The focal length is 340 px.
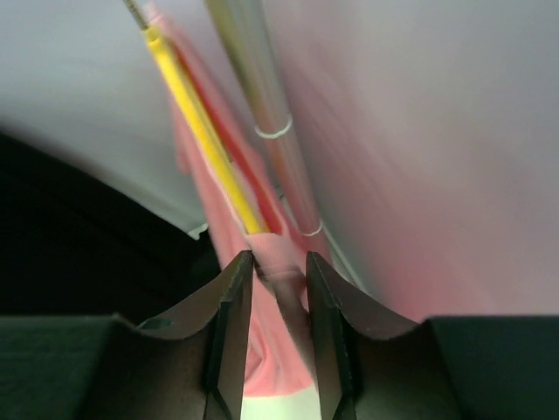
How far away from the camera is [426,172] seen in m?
0.226

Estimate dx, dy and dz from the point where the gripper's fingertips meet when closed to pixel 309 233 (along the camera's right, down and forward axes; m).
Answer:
(0.026, -0.002, 0.163)

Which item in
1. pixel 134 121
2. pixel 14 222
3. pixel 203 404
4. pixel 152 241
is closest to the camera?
pixel 203 404

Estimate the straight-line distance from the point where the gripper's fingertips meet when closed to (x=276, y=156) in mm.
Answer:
86

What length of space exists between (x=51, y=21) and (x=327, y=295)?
1.179 ft

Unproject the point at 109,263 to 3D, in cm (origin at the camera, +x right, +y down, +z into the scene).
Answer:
(-20.2, 5.8, 39.6)

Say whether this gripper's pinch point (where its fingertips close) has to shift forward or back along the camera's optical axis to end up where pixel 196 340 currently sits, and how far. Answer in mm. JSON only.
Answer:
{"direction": "back", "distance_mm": 94}

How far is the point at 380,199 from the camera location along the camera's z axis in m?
0.315

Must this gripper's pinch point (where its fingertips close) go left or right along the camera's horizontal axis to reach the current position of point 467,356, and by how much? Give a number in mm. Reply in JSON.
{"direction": "right", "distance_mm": 19}

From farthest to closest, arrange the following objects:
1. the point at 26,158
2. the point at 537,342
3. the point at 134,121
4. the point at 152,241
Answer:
1. the point at 152,241
2. the point at 134,121
3. the point at 26,158
4. the point at 537,342

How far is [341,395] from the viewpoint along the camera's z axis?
0.213 feet

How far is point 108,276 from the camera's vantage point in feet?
1.272

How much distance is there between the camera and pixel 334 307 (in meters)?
0.085

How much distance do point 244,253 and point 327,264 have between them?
0.115 ft

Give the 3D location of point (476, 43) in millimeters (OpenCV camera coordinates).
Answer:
(82, -72, 144)

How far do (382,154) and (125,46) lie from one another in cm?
28.1

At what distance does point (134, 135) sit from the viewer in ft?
1.409

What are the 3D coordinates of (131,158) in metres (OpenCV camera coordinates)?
(-0.203, -0.073, 0.455)

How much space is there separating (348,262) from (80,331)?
20.53 inches

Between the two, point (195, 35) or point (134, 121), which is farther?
point (134, 121)

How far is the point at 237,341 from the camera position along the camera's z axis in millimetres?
96

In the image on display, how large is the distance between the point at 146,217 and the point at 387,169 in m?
0.344

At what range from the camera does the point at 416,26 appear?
6.60 inches

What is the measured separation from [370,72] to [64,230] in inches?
13.40

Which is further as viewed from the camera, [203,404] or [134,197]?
[134,197]

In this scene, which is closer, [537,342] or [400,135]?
[537,342]

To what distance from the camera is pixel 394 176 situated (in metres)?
0.266
